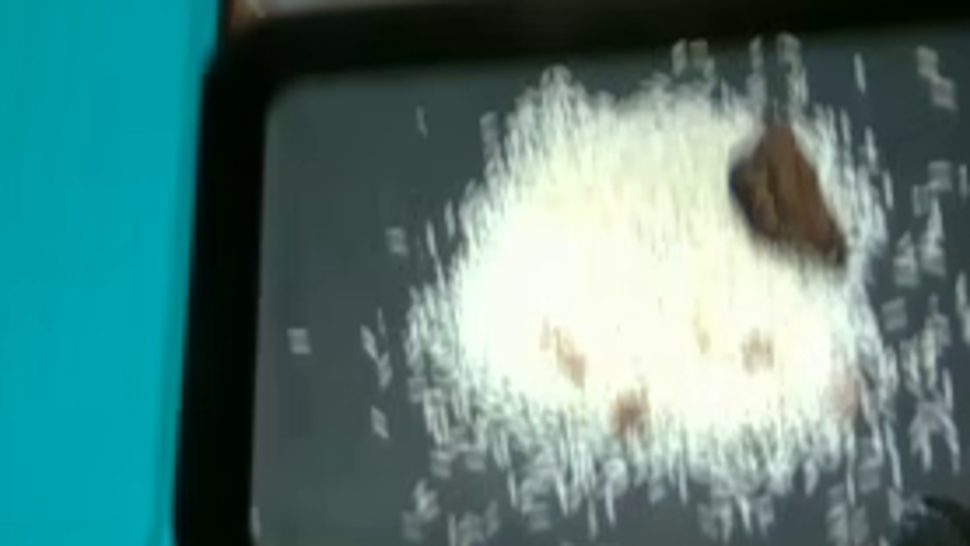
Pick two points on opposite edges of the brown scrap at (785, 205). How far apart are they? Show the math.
Actual size ≈ 3.7 cm
Edge pixels: (755, 149), (814, 256)
Size in the image = sqrt((814 - 755)^2 + (256 - 149)^2) = 122 px
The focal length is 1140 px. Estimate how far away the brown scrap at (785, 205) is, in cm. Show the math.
Distance = focal length * actual size / size in the image = 1140 * 3.7 / 122 = 34.6 cm
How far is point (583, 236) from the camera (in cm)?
36.5
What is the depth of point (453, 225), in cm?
37.7
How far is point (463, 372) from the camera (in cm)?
35.9
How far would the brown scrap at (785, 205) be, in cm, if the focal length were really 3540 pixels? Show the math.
Distance = focal length * actual size / size in the image = 3540 * 3.7 / 122 = 107.4 cm
